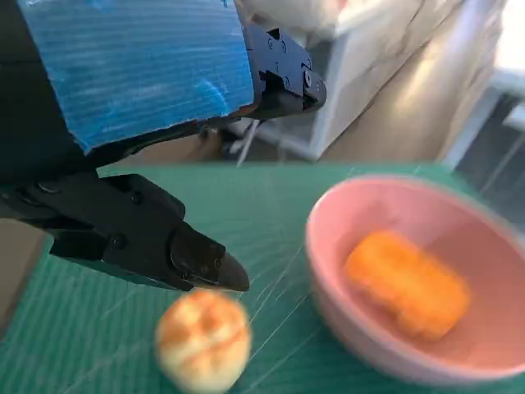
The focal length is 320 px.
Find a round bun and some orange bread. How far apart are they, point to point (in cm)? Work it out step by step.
Round bun: pixel (203, 336), depth ≈ 23.2 cm
Orange bread: pixel (425, 295), depth ≈ 27.6 cm
Gap in the image plane ≈ 18.5 cm
Depth gap = 27.6 − 23.2 = 4.4 cm
Straight-line distance = √(gap in the image plane² + depth gap²) = √(18.5² + 4.4²) = 19.0 cm
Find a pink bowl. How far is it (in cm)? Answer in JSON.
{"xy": [484, 349], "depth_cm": 24.8}
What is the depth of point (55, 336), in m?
0.272
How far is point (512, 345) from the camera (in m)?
0.236
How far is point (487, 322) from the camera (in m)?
0.265
